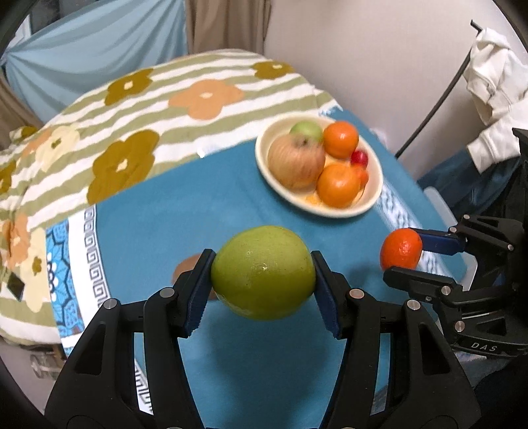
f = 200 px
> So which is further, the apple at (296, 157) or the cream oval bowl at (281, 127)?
The cream oval bowl.
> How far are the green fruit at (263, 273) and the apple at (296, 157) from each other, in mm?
167 mm.
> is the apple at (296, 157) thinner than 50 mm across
No.
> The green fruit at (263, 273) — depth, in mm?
84 mm.
